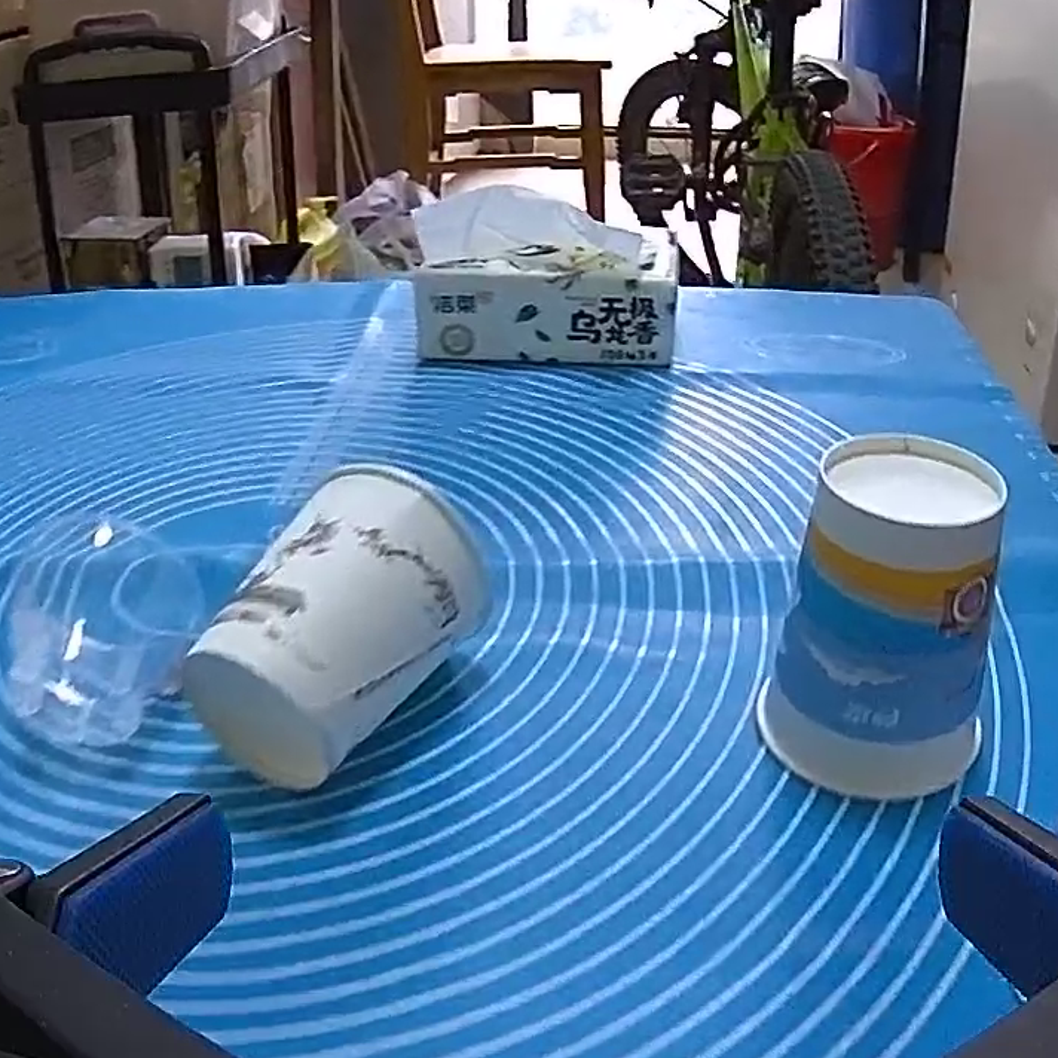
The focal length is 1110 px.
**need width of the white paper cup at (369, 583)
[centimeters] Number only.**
5.4

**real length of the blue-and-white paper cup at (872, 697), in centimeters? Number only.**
9.9

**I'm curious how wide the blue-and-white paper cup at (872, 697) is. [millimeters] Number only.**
52

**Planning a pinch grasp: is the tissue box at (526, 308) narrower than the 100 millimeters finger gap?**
Yes.

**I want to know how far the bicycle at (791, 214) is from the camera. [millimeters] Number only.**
850

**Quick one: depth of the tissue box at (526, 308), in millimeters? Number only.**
529

